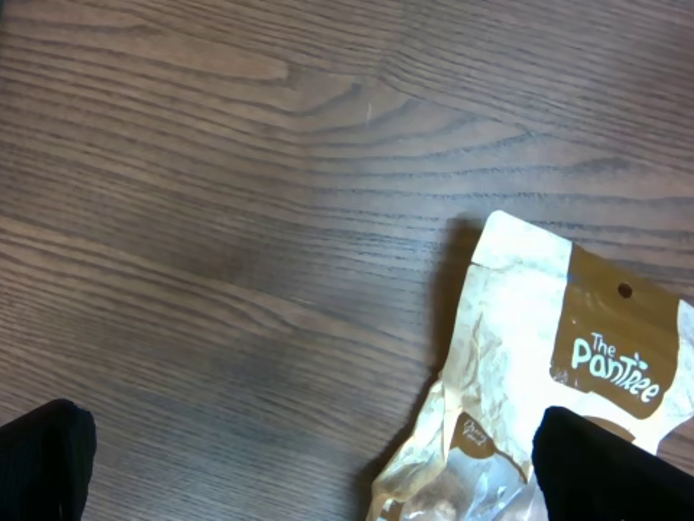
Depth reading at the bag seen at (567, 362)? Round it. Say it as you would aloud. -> Twenty-one centimetres.
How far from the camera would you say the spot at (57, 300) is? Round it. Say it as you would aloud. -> Twenty-five centimetres.
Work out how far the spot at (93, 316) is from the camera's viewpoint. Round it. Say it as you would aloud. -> Twenty-five centimetres.
